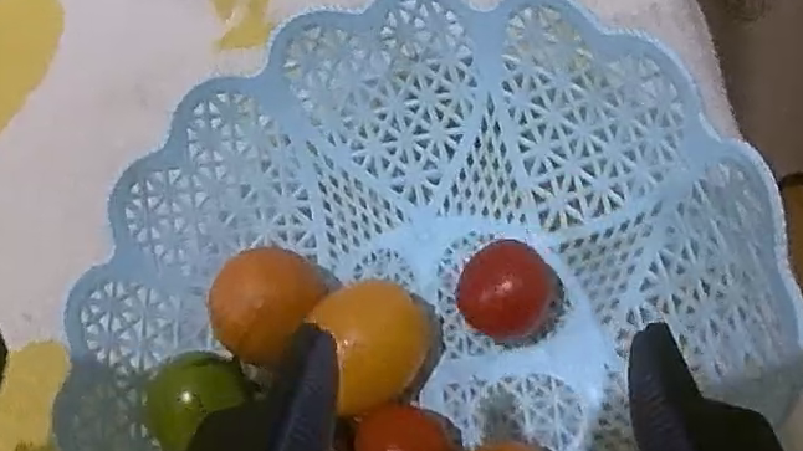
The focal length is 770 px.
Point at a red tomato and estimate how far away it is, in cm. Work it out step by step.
Location: (505, 286)
Opposite edges: (470, 257), (545, 332)
Size in pixels = √((545 − 470)² + (332 − 257)²) = 106 px
Actual size ≈ 3.1 cm
Distance from the camera = focal length × actual size ÷ size in pixels = 770 × 3.1 ÷ 106 = 22.5 cm
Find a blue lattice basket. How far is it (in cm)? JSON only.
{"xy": [485, 111], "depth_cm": 24.3}
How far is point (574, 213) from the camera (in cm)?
23.1
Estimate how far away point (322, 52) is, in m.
0.25
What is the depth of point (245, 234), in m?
0.26
